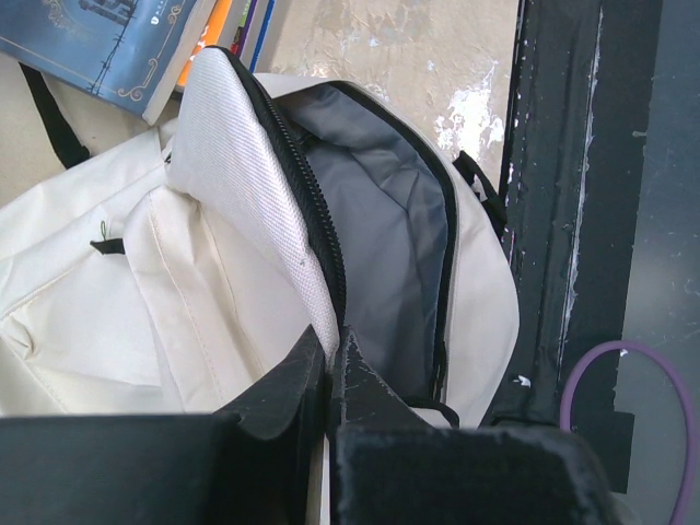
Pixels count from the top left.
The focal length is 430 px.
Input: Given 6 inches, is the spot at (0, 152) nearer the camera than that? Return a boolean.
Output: false
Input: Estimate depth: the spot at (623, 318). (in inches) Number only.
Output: 13.9
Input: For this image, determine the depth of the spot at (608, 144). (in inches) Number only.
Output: 14.1
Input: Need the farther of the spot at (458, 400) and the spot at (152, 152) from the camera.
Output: spot at (152, 152)
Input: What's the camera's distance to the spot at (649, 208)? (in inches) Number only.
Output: 13.9
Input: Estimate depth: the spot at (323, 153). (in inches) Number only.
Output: 13.9
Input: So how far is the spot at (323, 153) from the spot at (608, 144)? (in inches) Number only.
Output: 9.5
